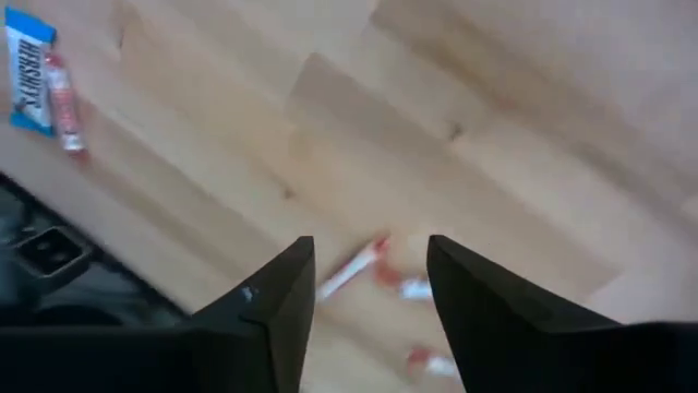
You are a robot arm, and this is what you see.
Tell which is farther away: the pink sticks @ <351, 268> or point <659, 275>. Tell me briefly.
The pink sticks @ <351, 268>, it's more distant.
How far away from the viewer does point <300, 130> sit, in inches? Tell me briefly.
That's 8.8 in.
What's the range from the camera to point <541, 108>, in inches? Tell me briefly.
About 7.0 in.
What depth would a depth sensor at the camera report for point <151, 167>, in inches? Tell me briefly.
11.0 in or so.
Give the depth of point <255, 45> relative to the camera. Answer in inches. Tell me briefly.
Around 8.3 in.
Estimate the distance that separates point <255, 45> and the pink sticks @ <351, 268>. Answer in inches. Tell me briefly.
Just about 6.2 in.
